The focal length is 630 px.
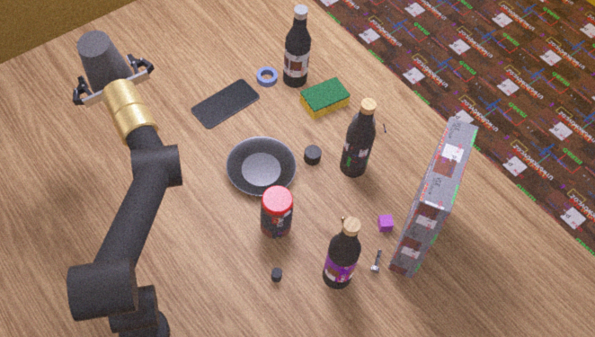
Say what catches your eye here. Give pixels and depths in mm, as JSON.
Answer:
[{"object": "bottle", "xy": [359, 141], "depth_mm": 1291}, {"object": "jar", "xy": [276, 212], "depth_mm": 1216}, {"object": "cup", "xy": [101, 60], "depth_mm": 1094}, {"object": "box", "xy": [433, 197], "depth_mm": 1056}]

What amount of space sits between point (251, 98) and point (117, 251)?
74.3cm

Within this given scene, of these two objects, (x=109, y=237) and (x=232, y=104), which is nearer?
(x=109, y=237)

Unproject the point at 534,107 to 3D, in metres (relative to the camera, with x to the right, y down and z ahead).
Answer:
(1.008, -0.261, 2.691)

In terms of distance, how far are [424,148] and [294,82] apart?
349mm

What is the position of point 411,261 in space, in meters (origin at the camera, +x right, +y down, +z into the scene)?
(0.222, 0.183, 1.231)

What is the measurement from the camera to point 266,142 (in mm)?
1426

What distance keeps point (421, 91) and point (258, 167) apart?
147.5 centimetres

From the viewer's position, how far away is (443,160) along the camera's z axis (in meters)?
1.10

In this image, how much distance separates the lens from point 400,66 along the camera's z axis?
2767 mm

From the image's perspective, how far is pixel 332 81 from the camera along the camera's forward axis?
4.937ft

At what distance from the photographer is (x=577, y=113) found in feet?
8.82

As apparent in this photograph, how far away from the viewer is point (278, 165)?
1.41 meters

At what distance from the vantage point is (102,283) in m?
0.77

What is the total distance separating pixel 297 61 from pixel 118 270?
2.643ft

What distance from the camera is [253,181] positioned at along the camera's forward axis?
1382 mm

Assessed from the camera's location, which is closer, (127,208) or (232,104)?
(127,208)
